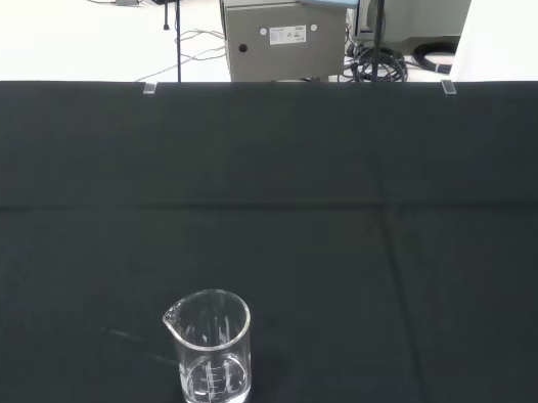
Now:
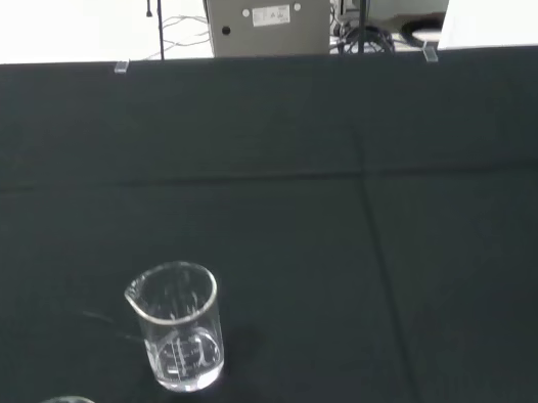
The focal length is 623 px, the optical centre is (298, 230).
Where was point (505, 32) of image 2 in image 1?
[518, 61]
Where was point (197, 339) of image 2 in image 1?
[226, 363]
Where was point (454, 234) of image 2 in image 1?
[472, 268]
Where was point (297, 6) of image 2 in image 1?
[313, 27]
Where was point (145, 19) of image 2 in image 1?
[162, 32]
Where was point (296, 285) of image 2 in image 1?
[319, 313]
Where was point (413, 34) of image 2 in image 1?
[426, 56]
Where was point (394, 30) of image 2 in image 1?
[407, 52]
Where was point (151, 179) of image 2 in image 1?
[180, 203]
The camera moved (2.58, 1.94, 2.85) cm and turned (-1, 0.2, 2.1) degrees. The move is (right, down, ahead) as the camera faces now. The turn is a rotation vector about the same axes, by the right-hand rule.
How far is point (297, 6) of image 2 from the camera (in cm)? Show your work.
Match in image 1: (313, 27)
Lens distortion: small
Without the rotation = (313, 27) rotated by (1, -0.2, -2.1) degrees = (303, 15)
Parallax in y = 15 - 6 = 9 px, too small to triangulate
Depth by eye ≈ 240.8 cm
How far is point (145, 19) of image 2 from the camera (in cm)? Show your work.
Match in image 1: (162, 32)
Lens distortion: small
Without the rotation = (162, 32) rotated by (1, -0.2, -2.1) degrees = (152, 25)
Parallax in x = 152 - 145 = 7 px, too small to triangulate
Depth by eye ≈ 306.2 cm
